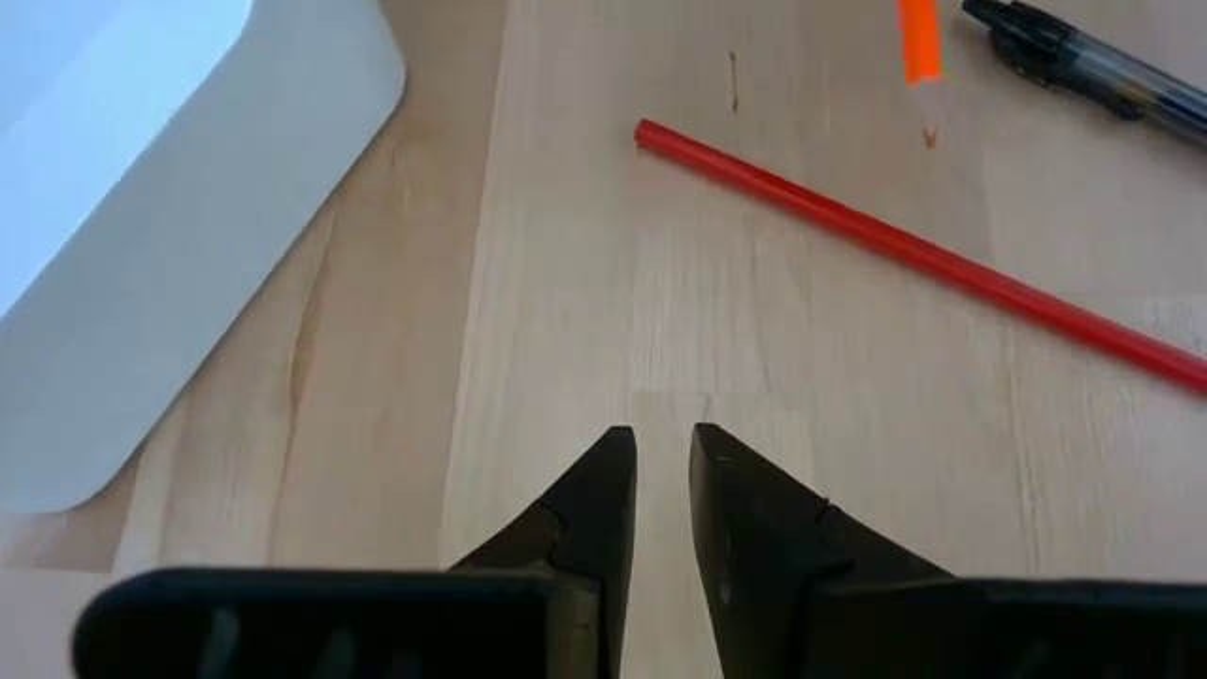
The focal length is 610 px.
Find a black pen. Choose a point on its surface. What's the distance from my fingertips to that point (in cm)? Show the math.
Where the fingertips would meet: pixel (665, 453), depth ≈ 11.0 cm
Black pen: pixel (1070, 63), depth ≈ 16.2 cm
Forward = object depth - fingertip depth = 16.2 - 11.0 = 5.2 cm
Right of the fingertips ≈ 11.3 cm
Down from the fingertips ≈ -9.5 cm
Distance = sqrt(forward^2 + right^2 + down^2) = sqrt(5.2^2 + 11.3^2 + (-9.5)^2) = 15.7 cm
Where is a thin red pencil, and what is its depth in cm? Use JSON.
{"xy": [1083, 327], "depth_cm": 14.7}
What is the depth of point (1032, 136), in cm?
16.4
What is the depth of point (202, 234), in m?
0.16
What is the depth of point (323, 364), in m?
0.18
